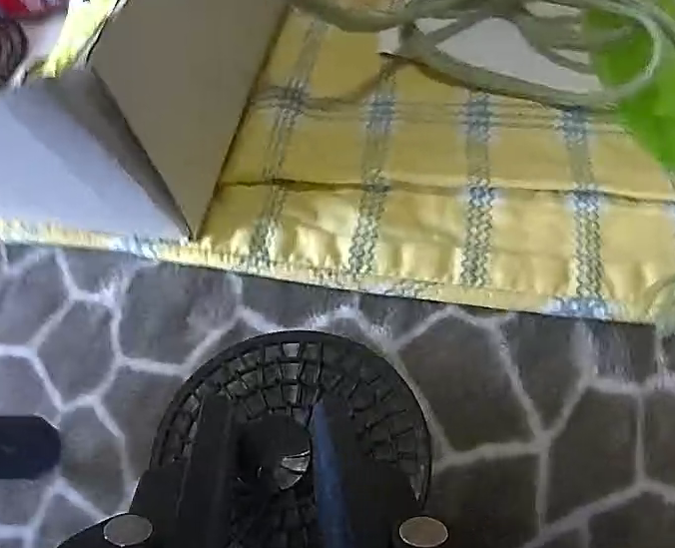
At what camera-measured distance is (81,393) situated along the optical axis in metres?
0.16

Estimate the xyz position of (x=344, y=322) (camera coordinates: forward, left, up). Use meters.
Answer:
(0.154, -0.002, -0.012)

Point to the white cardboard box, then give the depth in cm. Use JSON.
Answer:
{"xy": [6, 164], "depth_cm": 13.7}

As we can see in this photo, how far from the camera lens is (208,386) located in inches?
5.85

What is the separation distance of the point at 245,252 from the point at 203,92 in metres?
0.05

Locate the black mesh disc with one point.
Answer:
(363,388)

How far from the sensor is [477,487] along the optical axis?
0.13m

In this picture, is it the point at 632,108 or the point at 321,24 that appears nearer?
the point at 632,108

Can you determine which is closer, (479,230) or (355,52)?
(479,230)

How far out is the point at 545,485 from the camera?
0.408 feet

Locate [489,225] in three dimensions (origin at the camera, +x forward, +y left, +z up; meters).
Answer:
(0.158, -0.040, 0.013)

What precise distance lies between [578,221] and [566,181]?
1.3 centimetres

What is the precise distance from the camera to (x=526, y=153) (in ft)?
0.55

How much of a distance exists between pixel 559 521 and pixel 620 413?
0.03 m

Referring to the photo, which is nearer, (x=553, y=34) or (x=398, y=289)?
(x=398, y=289)

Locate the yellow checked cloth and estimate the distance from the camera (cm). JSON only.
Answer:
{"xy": [484, 190], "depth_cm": 16.3}

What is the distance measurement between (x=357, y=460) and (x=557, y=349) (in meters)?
0.06

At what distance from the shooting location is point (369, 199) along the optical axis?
16.8 centimetres

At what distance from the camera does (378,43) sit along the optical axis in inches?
7.81

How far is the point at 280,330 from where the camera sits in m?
0.16
